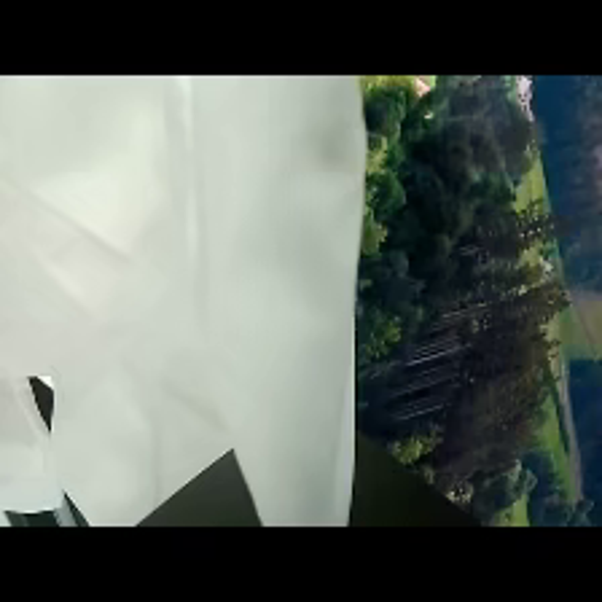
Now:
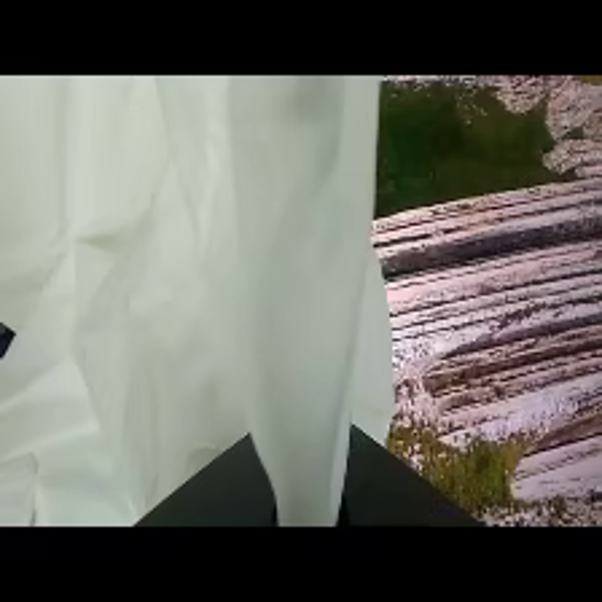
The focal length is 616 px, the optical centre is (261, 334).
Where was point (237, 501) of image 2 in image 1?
on the gripper
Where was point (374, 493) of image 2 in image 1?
on the gripper
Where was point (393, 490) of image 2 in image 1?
on the gripper
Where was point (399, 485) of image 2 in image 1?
on the gripper
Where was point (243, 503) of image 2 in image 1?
on the gripper
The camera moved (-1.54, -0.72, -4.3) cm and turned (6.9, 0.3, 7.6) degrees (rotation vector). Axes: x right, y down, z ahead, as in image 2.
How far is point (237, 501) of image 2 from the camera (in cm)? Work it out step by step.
In image 1: it moves with the camera, so can't triangulate
Depth ≈ 11.0 cm
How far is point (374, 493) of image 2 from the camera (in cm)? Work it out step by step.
In image 1: it moves with the camera, so can't triangulate
Depth ≈ 11.5 cm
